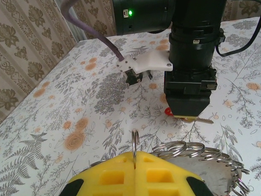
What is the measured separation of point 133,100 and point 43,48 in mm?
461

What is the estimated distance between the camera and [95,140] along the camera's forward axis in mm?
329

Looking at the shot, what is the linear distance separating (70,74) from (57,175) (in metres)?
0.342

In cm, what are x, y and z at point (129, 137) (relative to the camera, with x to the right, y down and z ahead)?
(-0.2, 7.5, 31.4)

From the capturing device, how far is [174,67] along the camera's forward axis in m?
0.218

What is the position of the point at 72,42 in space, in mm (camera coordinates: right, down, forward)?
(-269, -257, 769)

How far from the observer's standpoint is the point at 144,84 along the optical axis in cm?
41.3

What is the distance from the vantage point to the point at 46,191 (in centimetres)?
28.0

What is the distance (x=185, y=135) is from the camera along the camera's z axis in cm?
28.6

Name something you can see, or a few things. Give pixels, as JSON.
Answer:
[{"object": "keyring", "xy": [193, 150]}]

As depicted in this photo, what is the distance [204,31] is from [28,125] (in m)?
0.444

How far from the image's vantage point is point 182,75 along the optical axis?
20.9 cm

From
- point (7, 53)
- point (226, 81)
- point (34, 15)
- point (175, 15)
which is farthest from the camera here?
point (34, 15)

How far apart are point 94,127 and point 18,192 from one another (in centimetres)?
17.3

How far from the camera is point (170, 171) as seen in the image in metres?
0.069

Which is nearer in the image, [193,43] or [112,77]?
[193,43]

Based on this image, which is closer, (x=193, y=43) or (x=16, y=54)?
(x=193, y=43)

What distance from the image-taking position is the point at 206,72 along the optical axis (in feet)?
0.692
